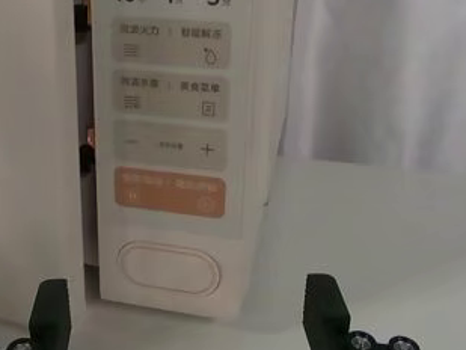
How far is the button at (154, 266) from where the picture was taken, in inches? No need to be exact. 13 inches
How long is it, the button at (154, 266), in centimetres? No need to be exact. 6 centimetres
